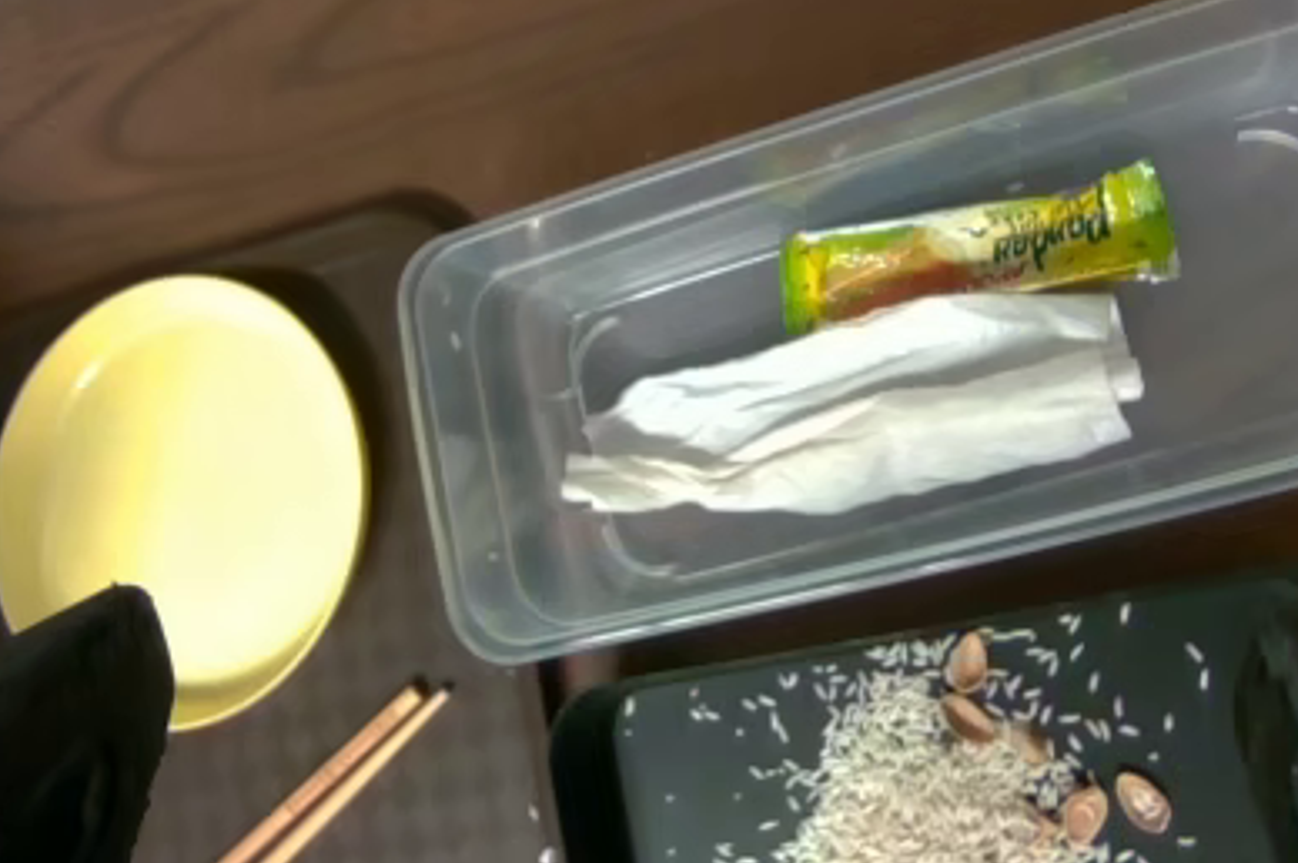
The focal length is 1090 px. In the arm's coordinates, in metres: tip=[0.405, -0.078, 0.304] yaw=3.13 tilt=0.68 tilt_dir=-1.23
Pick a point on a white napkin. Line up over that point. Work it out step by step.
White napkin: at (955, 389)
Where the gripper would land: (920, 557)
Gap right in the image ≈ 0.013 m
Gap up in the image ≈ 0.055 m
Image right, in the arm's axes = (cos(yaw), sin(yaw)) = (cos(3.13), sin(3.13)) = (-1.000, 0.012)
Image up, in the arm's axes = (-sin(yaw), cos(yaw)) = (-0.012, -1.000)
Move = gap right * image right + gap up * image up = 0.013 * (-1.000, 0.012) + 0.055 * (-0.012, -1.000) = (-0.014, -0.055) m
Target = tip + move = (0.405, -0.078) + (-0.014, -0.055) = (0.391, -0.133) m
Length of the move = sqrt((-0.014)^2 + (-0.055)^2) = 0.057 m
Already lined up (within 0.02 m)? 0.057 >= 0.02, so no
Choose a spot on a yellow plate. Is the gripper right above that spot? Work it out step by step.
Yellow plate: at (182, 456)
Where the gripper would land: (920, 557)
Gap right in the image ≈ -0.316 m
Gap up in the image ≈ 0.037 m
Image right, in the arm's axes = (cos(yaw), sin(yaw)) = (cos(3.13), sin(3.13)) = (-1.000, 0.012)
Image up, in the arm's axes = (-sin(yaw), cos(yaw)) = (-0.012, -1.000)
Move = gap right * image right + gap up * image up = -0.316 * (-1.000, 0.012) + 0.037 * (-0.012, -1.000) = (0.316, -0.041) m
Target = tip + move = (0.405, -0.078) + (0.316, -0.041) = (0.721, -0.119) m
Length of the move = sqrt(0.316^2 + (-0.041)^2) = 0.319 m
Lined up (within 0.02 m)? 0.319 >= 0.02, so no
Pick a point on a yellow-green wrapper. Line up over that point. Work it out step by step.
Yellow-green wrapper: at (1088, 232)
Where the gripper would land: (920, 557)
Gap right in the image ≈ 0.060 m
Gap up in the image ≈ 0.108 m
Image right, in the arm's axes = (cos(yaw), sin(yaw)) = (cos(3.13), sin(3.13)) = (-1.000, 0.012)
Image up, in the arm's axes = (-sin(yaw), cos(yaw)) = (-0.012, -1.000)
Move = gap right * image right + gap up * image up = 0.060 * (-1.000, 0.012) + 0.108 * (-0.012, -1.000) = (-0.061, -0.107) m
Target = tip + move = (0.405, -0.078) + (-0.061, -0.107) = (0.344, -0.185) m
Length of the move = sqrt((-0.061)^2 + (-0.107)^2) = 0.123 m
Already lined up (within 0.02 m)? 0.123 >= 0.02, so no
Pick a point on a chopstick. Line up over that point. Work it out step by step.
Chopstick: at (369, 750)
Where the gripper would land: (920, 557)
Gap right in the image ≈ -0.217 m
Gap up in the image ≈ -0.078 m
Image right, in the arm's axes = (cos(yaw), sin(yaw)) = (cos(3.13), sin(3.13)) = (-1.000, 0.012)
Image up, in the arm's axes = (-sin(yaw), cos(yaw)) = (-0.012, -1.000)
Move = gap right * image right + gap up * image up = -0.217 * (-1.000, 0.012) + (-0.078) * (-0.012, -1.000) = (0.218, 0.075) m
Target = tip + move = (0.405, -0.078) + (0.218, 0.075) = (0.623, -0.003) m
Length of the move = sqrt(0.218^2 + 0.075^2) = 0.231 m
Already lined up (within 0.02 m)? 0.231 >= 0.02, so no
